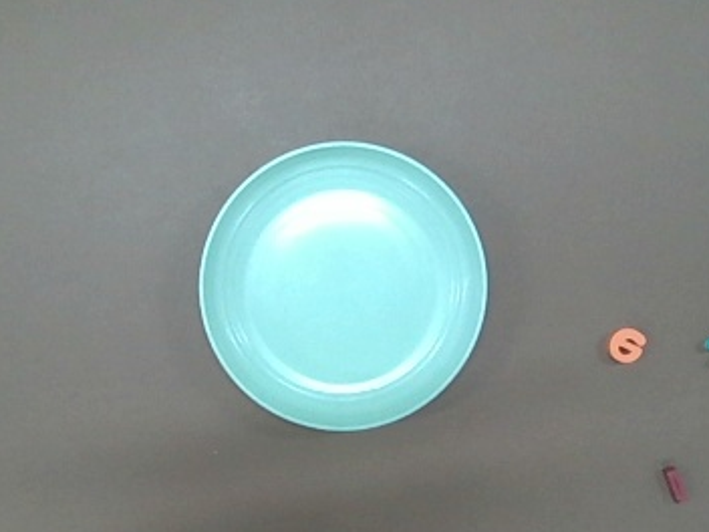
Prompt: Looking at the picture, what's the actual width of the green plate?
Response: approx. 0.196 metres

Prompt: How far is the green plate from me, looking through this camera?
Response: approx. 0.553 metres

